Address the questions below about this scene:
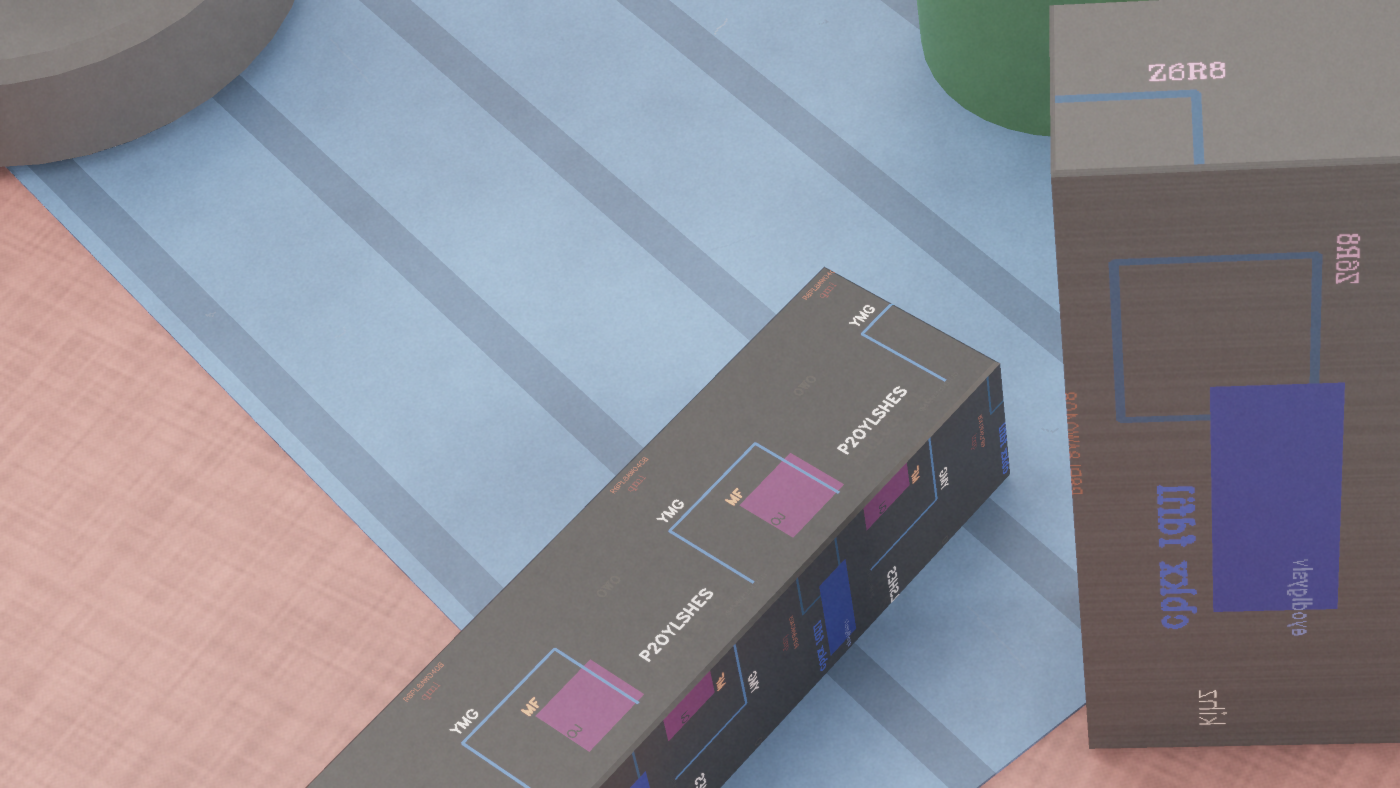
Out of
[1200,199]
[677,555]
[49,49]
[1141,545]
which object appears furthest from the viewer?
[49,49]

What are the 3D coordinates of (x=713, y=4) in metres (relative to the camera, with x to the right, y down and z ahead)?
(0.003, -0.092, 0.822)

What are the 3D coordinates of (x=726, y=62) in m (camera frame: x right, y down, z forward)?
(0.006, -0.077, 0.810)

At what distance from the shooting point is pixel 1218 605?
639 millimetres

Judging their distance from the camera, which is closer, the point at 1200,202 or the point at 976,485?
the point at 1200,202

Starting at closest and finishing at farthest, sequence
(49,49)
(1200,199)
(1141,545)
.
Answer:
(1200,199)
(1141,545)
(49,49)

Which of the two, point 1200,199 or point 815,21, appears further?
point 815,21

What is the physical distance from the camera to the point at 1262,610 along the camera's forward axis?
25.17 inches

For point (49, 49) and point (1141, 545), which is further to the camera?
point (49, 49)

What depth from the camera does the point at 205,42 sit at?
2.647 ft

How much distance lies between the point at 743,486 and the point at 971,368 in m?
0.053

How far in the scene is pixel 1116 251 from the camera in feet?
1.849

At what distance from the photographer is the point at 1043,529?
715 millimetres

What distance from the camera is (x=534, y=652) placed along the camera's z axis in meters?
0.664

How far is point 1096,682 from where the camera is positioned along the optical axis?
66.1 centimetres

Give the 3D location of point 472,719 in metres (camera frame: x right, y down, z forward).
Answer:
(-0.043, 0.062, 0.656)

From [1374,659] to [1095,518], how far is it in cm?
6.9

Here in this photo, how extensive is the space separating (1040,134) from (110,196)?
216 mm

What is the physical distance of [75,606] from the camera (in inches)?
28.91

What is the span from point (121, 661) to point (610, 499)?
0.116m

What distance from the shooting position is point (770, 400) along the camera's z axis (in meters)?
0.695

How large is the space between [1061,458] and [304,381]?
0.168 m

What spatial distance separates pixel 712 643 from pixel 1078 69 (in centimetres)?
15.1
